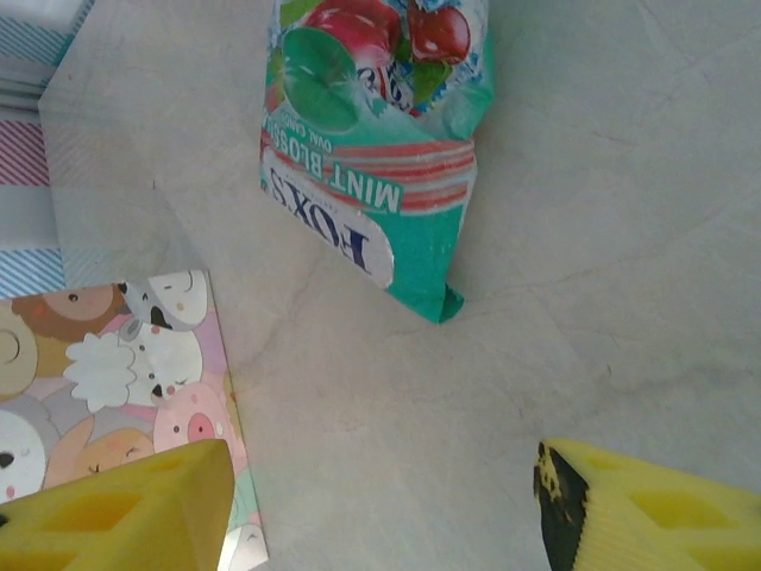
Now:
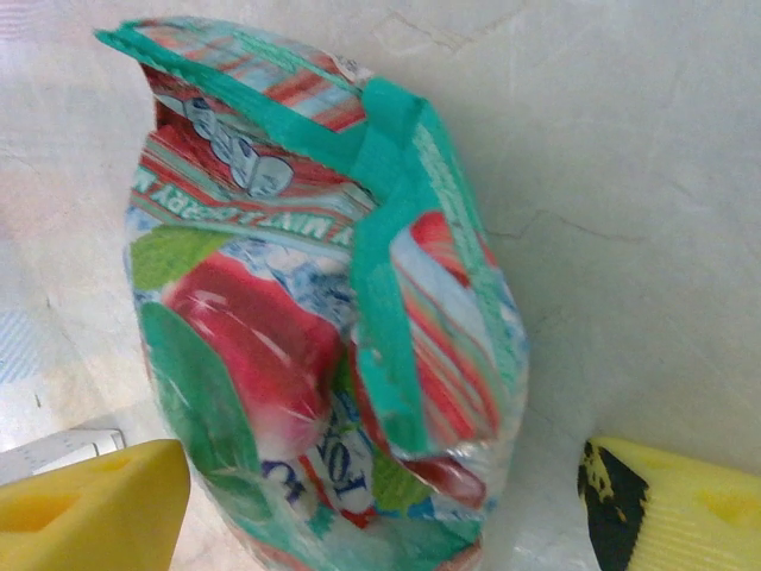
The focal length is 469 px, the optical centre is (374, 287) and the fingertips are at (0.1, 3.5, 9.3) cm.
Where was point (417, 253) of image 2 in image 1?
out of view
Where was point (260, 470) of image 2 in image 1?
[356, 75]
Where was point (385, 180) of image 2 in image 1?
out of view
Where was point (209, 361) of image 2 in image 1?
[329, 42]
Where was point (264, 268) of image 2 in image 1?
out of view
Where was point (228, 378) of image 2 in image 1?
[340, 43]
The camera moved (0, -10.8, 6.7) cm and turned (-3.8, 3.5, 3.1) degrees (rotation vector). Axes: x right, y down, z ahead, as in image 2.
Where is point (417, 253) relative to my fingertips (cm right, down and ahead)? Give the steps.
In image 1: out of view, so can't triangulate
Depth by eye ≈ 7.3 cm
Right of the camera = (x - centre x) · depth / focal length = (417 - 374) · 7.3 / 469 = 0.7 cm
Down from the camera = (y - centre y) · depth / focal length = (253 - 287) · 7.3 / 469 = -0.5 cm
From the fingertips = (right, down, depth) - fingertips = (0.7, -0.5, 7.3) - (0.1, 3.5, 9.3) = (0.6, -4.0, -2.0) cm
If I closed now, would that point be between the fingertips? no
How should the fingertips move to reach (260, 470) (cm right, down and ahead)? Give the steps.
In image 1: (356, 75)
Lens distortion: small
Without the rotation = (356, 75) rotated by (3.8, -3.5, -3.1) degrees = (313, 37)
Shift in y = 37 - 470 = -433 px
Pixels from centre = 37 - 287 = -250 px
Depth = (focal length · move down - pixels from centre · move ahead) / shift = (469 · (-10.8) - (-250) · 6.7) / (-433) = (-5065.2 - (-1675)) / (-433) = -3390.2 / (-433) = 7.8 cm
Right of the camera = (x - centre x) · depth / focal length = (260 - 374) · 7.8 / 469 = -1.9 cm
Down from the camera = (y - centre y) · depth / focal length = (470 - 287) · 7.8 / 469 = 3.0 cm
From the fingertips = (right, down, depth) - fingertips = (-1.9, 3.0, 7.8) - (0.1, 3.5, 9.3) = (-2.0, -0.5, -1.5) cm
If I closed now, would that point be between the fingertips? maybe
